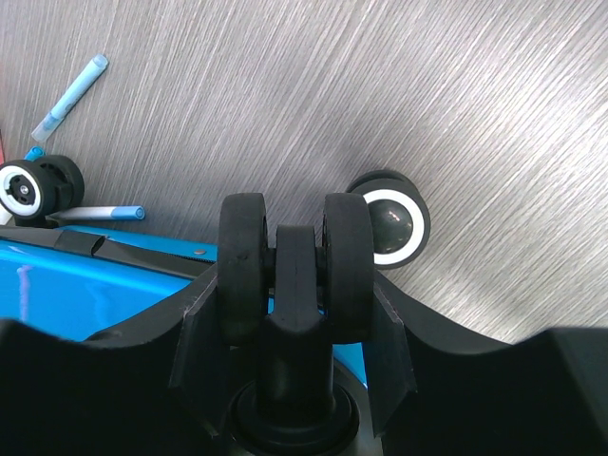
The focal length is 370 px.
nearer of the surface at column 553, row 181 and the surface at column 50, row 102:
the surface at column 553, row 181
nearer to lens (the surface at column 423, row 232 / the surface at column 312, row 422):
the surface at column 312, row 422
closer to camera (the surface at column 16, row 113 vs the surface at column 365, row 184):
the surface at column 365, row 184
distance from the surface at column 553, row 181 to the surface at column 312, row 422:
8.0 inches
